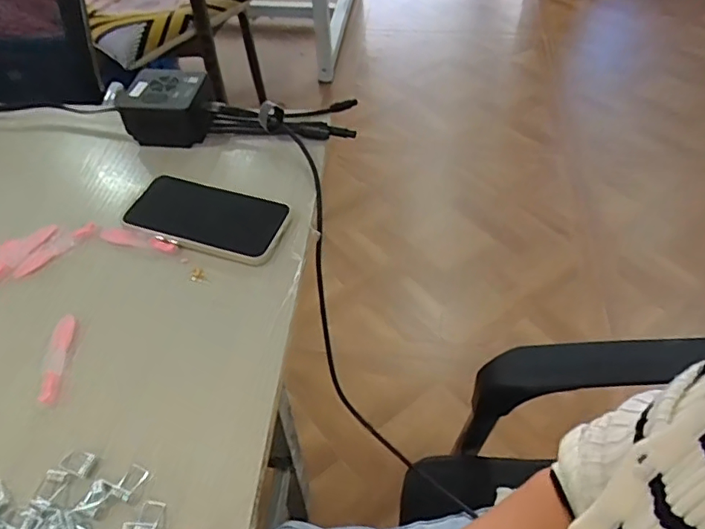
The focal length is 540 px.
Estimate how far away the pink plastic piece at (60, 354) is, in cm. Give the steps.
Opposite edges: (69, 314), (44, 404)
True span ≈ 7.0 cm
Apparent span = sqrt((69 - 44)^2 + (404 - 314)^2) = 93 px
Distance = focal length * true span / apparent span = 540 * 7.0 / 93 = 40.6 cm
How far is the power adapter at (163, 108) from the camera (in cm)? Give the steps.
Opposite edges: (115, 100), (213, 100)
True span ≈ 10.3 cm
Apparent span = 213 - 115 = 98 px
Distance = focal length * true span / apparent span = 540 * 10.3 / 98 = 56.8 cm
